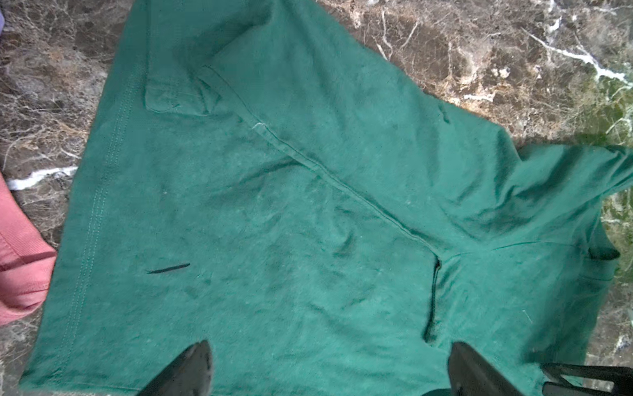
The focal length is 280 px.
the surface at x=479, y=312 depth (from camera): 323 mm
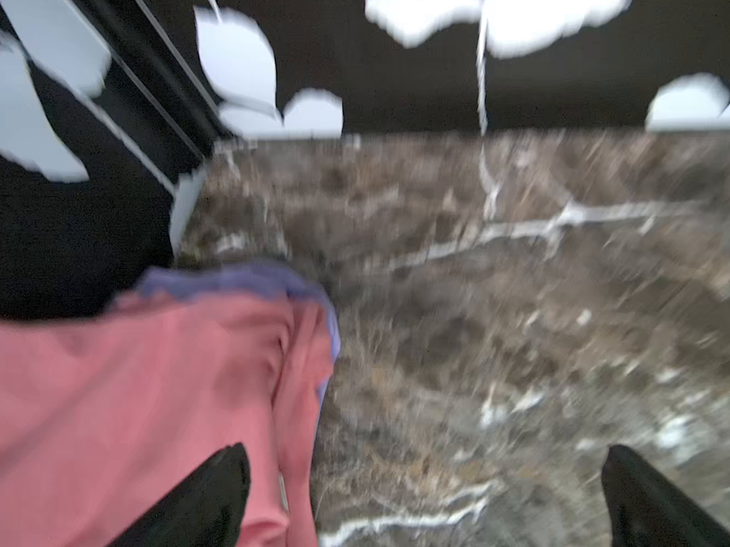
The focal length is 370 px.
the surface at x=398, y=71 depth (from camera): 316 mm
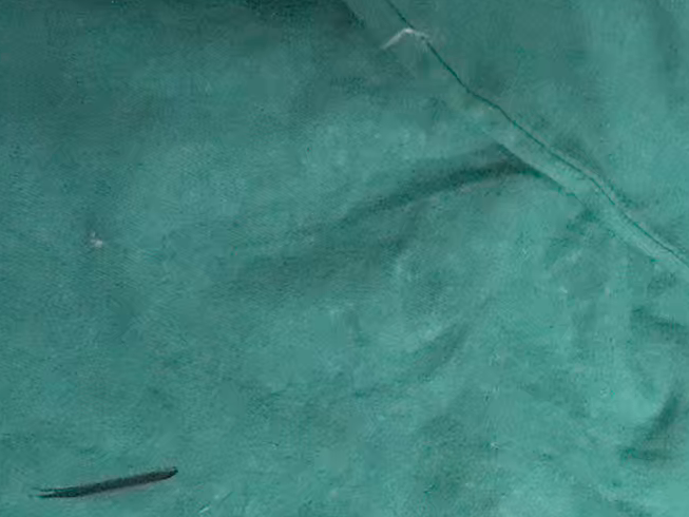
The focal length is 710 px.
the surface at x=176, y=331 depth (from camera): 218 mm
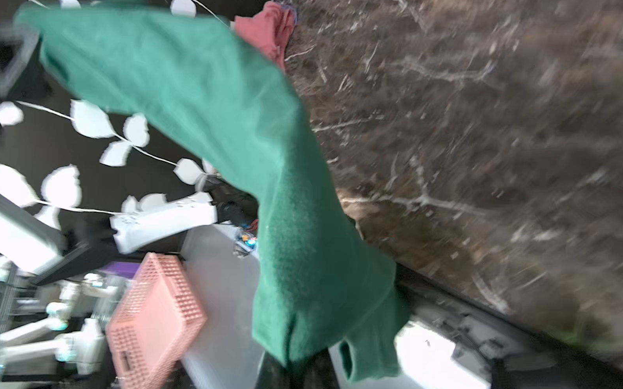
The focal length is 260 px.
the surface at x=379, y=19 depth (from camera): 616 mm
